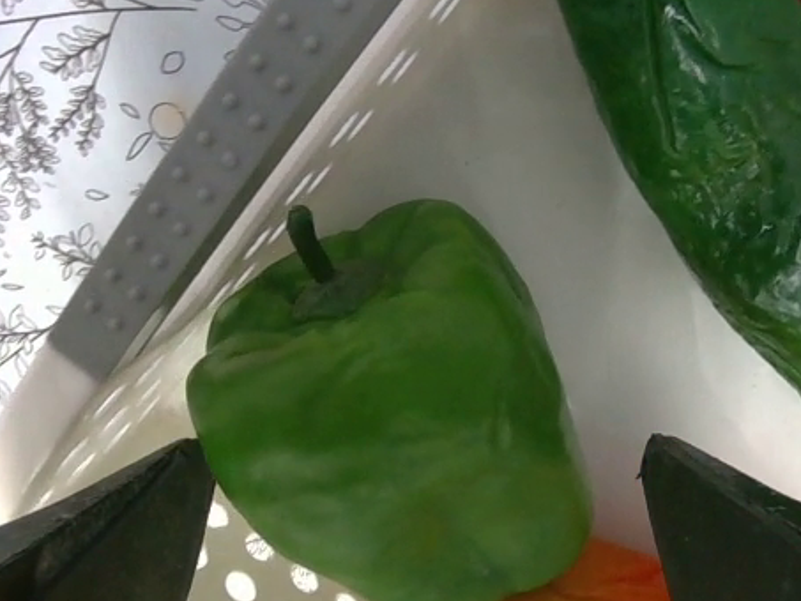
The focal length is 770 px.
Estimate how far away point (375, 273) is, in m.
0.153
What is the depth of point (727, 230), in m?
0.143
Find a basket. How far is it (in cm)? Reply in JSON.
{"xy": [425, 121], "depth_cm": 18.0}
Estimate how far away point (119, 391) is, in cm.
13.6
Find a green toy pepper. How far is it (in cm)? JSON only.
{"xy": [382, 426], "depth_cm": 13.8}
